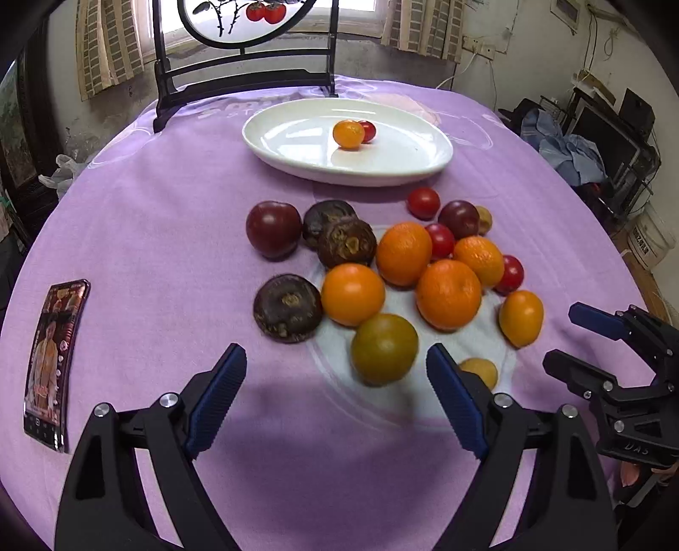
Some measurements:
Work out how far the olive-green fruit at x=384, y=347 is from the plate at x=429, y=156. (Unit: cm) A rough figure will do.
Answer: approximately 27 centimetres
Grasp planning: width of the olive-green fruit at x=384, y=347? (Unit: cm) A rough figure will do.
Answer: approximately 4 centimetres
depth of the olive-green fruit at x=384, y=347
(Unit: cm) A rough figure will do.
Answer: approximately 12 centimetres
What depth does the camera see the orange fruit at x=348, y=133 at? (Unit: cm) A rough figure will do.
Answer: approximately 26 centimetres
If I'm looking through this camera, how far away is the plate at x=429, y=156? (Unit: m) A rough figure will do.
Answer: approximately 0.29 metres
